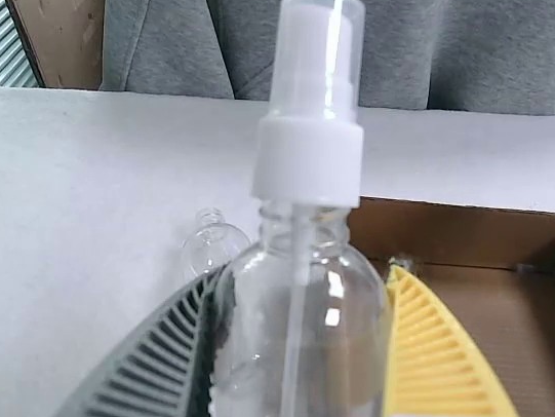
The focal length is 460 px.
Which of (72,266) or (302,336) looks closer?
(302,336)

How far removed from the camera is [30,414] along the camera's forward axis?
23.3 centimetres

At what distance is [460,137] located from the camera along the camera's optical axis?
0.435 metres

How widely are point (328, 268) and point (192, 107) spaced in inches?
15.10

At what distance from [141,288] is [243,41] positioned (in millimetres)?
228

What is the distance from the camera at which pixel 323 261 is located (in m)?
0.098

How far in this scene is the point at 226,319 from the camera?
106 mm

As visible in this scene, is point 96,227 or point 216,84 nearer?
point 96,227

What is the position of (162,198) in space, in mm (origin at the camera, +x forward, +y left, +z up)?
(358, 88, 7)

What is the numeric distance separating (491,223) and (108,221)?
0.260 meters

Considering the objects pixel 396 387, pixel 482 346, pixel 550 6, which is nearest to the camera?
pixel 396 387

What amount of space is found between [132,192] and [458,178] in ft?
0.873

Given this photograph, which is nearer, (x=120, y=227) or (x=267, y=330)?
(x=267, y=330)

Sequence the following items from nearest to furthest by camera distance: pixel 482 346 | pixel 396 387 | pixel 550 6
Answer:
pixel 396 387, pixel 482 346, pixel 550 6

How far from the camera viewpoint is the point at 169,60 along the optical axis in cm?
42.3

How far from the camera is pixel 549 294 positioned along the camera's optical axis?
0.295m

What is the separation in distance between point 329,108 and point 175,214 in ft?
0.866

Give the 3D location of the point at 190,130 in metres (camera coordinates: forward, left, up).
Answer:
(0.426, 0.080, 0.071)

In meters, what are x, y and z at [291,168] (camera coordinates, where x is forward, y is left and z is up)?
(0.096, -0.003, 0.008)

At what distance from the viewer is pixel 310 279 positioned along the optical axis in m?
0.097

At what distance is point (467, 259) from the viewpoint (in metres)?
0.304

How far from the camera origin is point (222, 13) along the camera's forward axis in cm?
38.5
